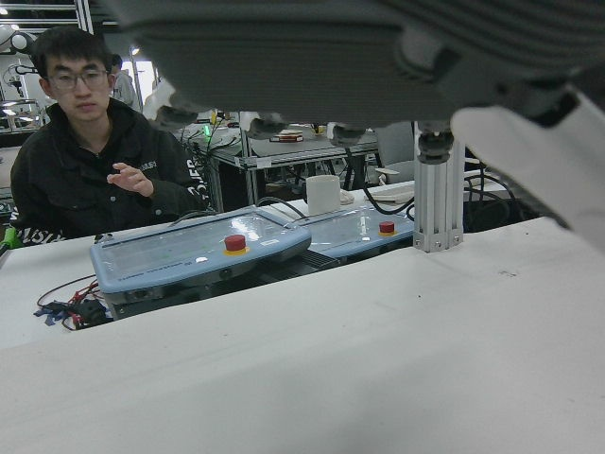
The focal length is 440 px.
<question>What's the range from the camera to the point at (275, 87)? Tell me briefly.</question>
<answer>From the lens, the point at (275, 87) is about 8.7 cm away.</answer>
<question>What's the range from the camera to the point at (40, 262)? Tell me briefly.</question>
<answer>From the lens, the point at (40, 262) is about 91.6 cm away.</answer>
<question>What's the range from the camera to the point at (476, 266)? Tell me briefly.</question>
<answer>From the lens, the point at (476, 266) is about 54.9 cm away.</answer>
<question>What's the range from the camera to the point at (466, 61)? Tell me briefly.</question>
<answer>From the lens, the point at (466, 61) is about 7.0 cm away.</answer>
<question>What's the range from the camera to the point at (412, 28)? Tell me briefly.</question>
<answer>From the lens, the point at (412, 28) is about 6.9 cm away.</answer>
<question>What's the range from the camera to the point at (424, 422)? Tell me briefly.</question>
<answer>From the lens, the point at (424, 422) is about 30.1 cm away.</answer>
